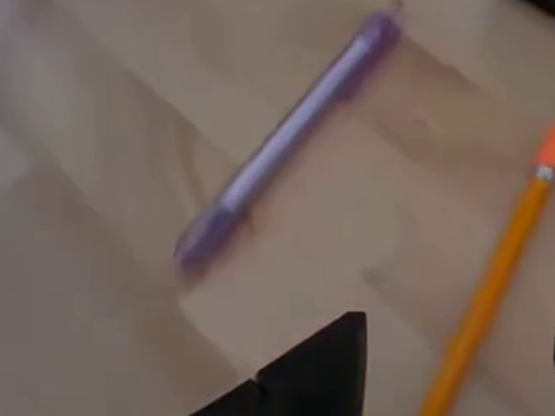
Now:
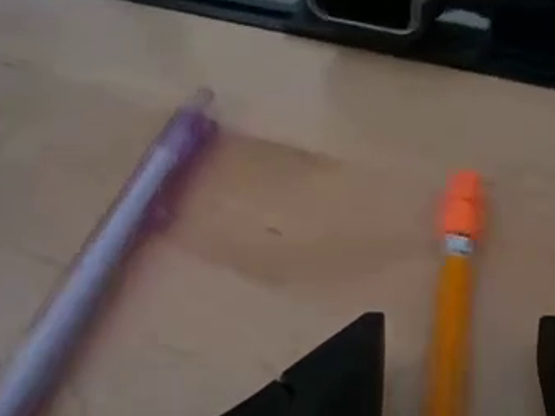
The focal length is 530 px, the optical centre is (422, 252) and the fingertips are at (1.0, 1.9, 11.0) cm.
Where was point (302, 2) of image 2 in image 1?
out of view
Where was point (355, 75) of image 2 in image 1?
[510, 20]
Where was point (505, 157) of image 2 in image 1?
out of view
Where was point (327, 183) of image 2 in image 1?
[465, 99]
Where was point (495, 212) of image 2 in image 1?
out of view
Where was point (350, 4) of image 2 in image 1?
out of view
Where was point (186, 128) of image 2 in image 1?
[379, 28]
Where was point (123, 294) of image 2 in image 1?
[316, 140]
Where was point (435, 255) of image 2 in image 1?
[527, 174]
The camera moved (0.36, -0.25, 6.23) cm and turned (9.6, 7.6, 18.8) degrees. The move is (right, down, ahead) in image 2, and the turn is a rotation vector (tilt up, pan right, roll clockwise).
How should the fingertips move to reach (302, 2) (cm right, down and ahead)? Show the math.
In image 1: out of view, so can't triangulate
Depth by eye: about 21.3 cm
Right of the camera = (x - centre x) * depth / focal length = (302 - 422) * 21.3 / 530 = -4.8 cm
Down from the camera = (y - centre y) * depth / focal length = (2 - 252) * 21.3 / 530 = -10.0 cm
Offset = (right, down, depth) - fingertips = (-4.8, -10.0, 21.3) - (1.0, 1.9, 11.0) = (-5.8, -11.9, 10.3) cm
Would the fingertips close on that exact spot? no
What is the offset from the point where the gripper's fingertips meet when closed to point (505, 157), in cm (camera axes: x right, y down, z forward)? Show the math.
In image 1: out of view, so can't triangulate
Depth by eye: about 16.2 cm
Right of the camera = (x - centre x) * depth / focal length = (505 - 422) * 16.2 / 530 = 2.5 cm
Down from the camera = (y - centre y) * depth / focal length = (157 - 252) * 16.2 / 530 = -2.9 cm
Offset = (right, down, depth) - fingertips = (2.5, -2.9, 16.2) - (1.0, 1.9, 11.0) = (1.5, -4.8, 5.2) cm
Would the fingertips close on that exact spot? no
